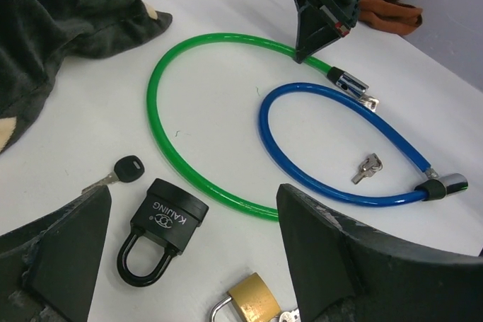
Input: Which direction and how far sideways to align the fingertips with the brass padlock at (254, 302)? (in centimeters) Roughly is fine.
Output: Right 5 cm.
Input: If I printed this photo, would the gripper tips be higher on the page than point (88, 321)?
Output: Yes.
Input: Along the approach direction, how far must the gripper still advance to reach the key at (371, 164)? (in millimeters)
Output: 141 mm.
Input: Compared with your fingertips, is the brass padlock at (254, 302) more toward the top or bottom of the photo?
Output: Bottom.
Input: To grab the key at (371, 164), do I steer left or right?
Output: Right.
